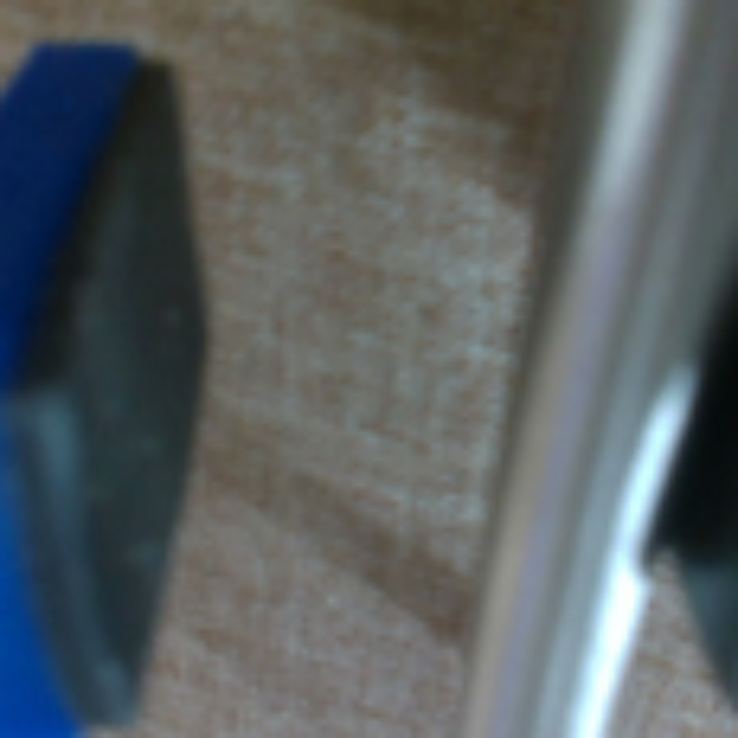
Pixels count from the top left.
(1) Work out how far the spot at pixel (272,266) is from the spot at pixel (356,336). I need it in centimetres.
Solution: approximately 1.1 centimetres
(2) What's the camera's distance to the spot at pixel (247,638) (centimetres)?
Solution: approximately 12.1 centimetres
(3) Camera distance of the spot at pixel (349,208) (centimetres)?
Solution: approximately 8.4 centimetres
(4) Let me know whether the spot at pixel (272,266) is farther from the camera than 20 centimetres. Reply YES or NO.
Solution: NO
